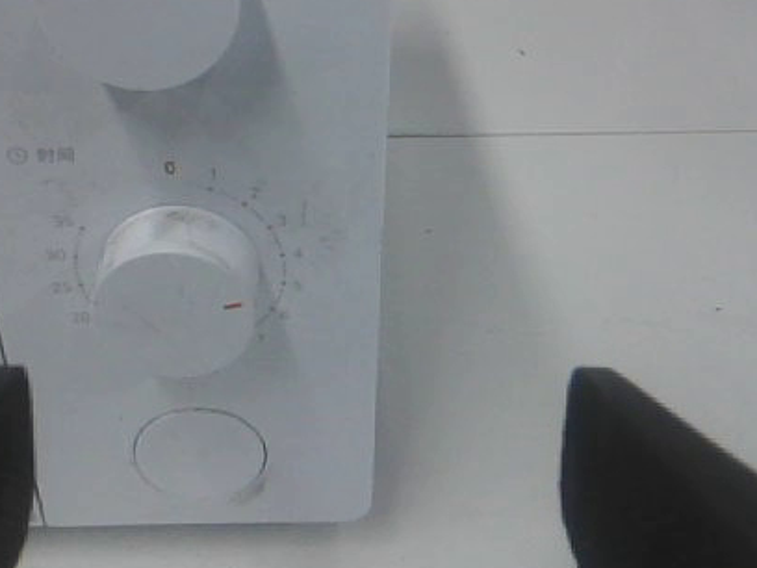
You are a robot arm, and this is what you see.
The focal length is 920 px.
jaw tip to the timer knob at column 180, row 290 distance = 8.3 centimeters
